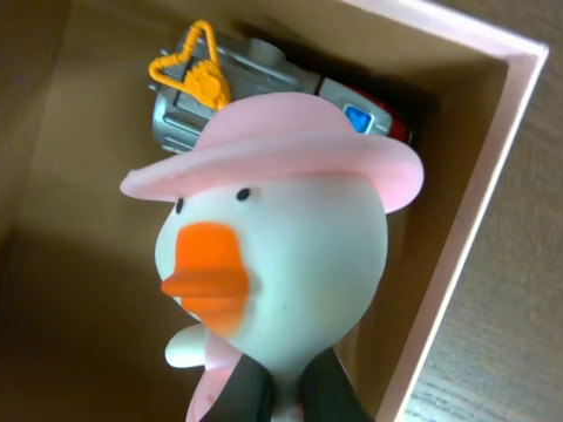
* **camera depth of the surface at (283, 279):** 7.2 cm.
* **which farther the surface at (112, 63) vs the surface at (158, 115):** The surface at (112, 63).
* **depth reading for the surface at (561, 130):** 20.1 cm.
* **camera depth of the surface at (55, 299):** 21.3 cm.
* **the surface at (513, 295) depth from viewpoint:** 21.1 cm.
* **the surface at (519, 240) to the surface at (561, 130) straight line:** 6.3 cm.
